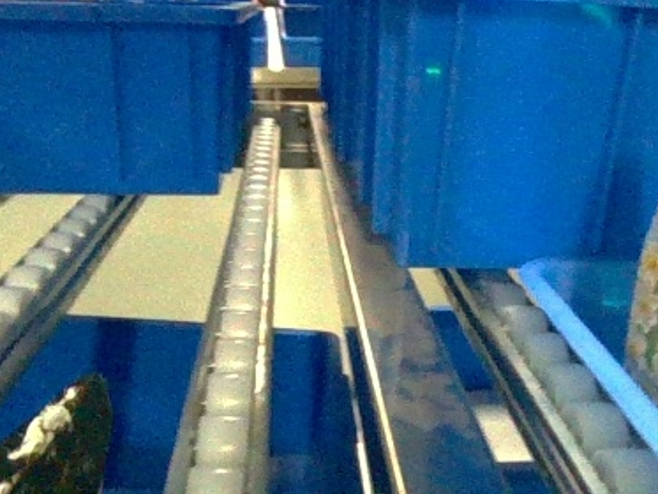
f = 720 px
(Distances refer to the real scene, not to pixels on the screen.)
The distance from the point at (200, 80) to the point at (620, 94) is 0.374 metres.
Relative to the camera, the point at (491, 89) sits at a depth of 0.398 metres.
In this photo, of the point at (493, 276) and the point at (385, 408), the more distant one is the point at (493, 276).
The point at (491, 170) is at a depth of 0.417 metres.
Looking at the point at (200, 80) and the point at (540, 267), what sits nearer the lens is the point at (540, 267).
